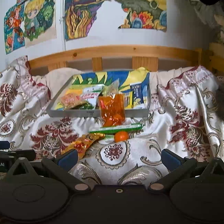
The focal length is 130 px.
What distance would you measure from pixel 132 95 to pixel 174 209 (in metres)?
0.381

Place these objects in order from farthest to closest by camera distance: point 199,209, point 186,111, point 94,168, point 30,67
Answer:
point 30,67
point 186,111
point 94,168
point 199,209

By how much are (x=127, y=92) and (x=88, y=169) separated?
29.6 cm

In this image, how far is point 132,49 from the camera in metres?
0.524

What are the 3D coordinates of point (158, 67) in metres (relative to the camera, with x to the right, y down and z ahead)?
(0.215, -0.213, 0.556)

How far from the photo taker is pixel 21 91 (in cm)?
50.6

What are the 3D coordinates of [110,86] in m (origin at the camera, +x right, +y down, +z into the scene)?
(-0.004, -0.090, 0.448)

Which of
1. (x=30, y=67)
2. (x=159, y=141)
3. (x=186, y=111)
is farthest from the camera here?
(x=30, y=67)

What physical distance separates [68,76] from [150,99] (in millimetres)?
426

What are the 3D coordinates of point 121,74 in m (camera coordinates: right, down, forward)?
(0.038, -0.161, 0.541)

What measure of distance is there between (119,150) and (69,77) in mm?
486

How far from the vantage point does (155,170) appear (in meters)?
0.181

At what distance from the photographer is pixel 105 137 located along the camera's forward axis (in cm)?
31.9

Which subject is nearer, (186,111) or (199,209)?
(199,209)

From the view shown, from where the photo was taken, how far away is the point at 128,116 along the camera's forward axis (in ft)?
1.187

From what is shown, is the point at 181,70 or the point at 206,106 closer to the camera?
the point at 206,106

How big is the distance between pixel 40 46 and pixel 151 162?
822mm

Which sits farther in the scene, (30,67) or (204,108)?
(30,67)

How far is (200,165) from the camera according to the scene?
71 mm

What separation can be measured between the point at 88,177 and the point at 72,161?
0.329 ft

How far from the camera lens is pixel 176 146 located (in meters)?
0.220

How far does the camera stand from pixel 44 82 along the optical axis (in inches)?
21.48

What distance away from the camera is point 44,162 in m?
0.076
